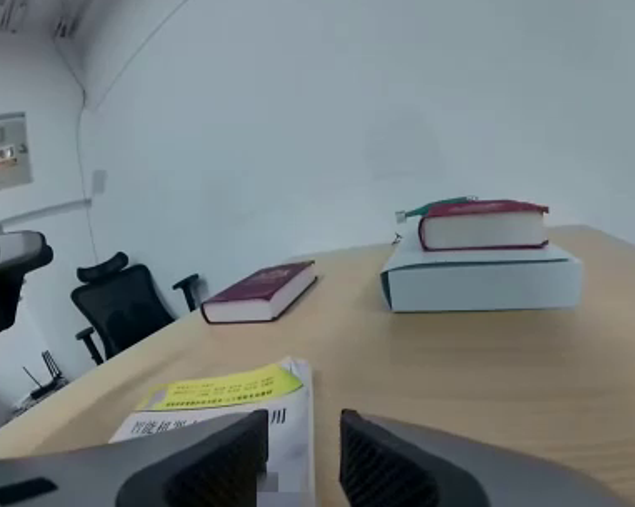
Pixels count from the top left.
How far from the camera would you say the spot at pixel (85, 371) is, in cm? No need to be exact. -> Approximately 118 cm.
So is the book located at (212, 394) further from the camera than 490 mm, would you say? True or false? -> false
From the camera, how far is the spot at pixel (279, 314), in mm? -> The camera is 406 mm from the spot at pixel (279, 314).
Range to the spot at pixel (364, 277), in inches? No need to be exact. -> Looks like 20 in.
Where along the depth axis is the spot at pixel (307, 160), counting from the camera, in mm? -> I'd estimate 866 mm.
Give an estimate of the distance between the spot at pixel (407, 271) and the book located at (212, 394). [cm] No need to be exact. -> About 26 cm, straight-line.
